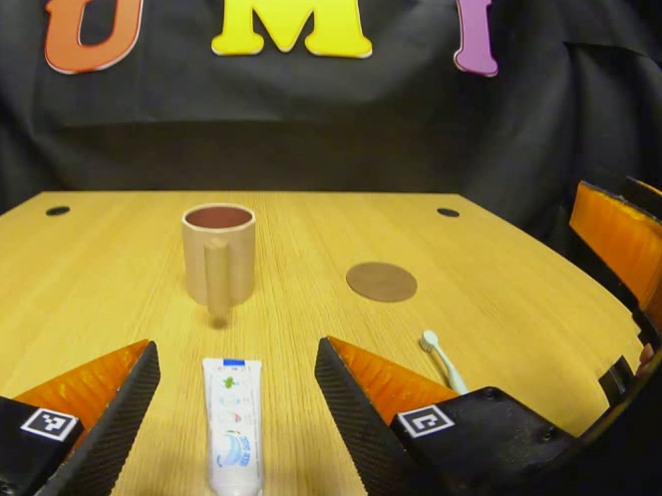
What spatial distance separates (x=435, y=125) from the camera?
647 millimetres

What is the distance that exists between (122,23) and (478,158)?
881 millimetres

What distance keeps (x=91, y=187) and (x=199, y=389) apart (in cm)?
61.4

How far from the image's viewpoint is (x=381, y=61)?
1.786 feet

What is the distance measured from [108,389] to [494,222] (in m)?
0.67

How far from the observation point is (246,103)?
21.20 inches

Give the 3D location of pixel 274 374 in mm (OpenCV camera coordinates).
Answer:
(-37, 111, 225)

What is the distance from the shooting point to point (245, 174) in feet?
2.02

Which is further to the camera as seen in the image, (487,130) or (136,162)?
(487,130)

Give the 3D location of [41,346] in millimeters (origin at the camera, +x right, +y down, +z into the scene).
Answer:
(-233, 108, 175)

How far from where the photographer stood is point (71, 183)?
522mm

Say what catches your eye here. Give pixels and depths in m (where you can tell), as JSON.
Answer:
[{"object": "tan handled cup", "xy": [218, 255], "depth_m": 0.243}, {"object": "white toothpaste tube", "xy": [233, 432]}]

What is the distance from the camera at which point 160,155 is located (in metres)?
0.55

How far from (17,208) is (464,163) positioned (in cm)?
101.5

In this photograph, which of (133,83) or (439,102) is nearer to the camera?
(133,83)

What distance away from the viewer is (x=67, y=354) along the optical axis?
18.1 cm

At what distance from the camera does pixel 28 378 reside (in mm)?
141

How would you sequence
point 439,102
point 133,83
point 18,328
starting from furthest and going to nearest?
point 439,102, point 133,83, point 18,328
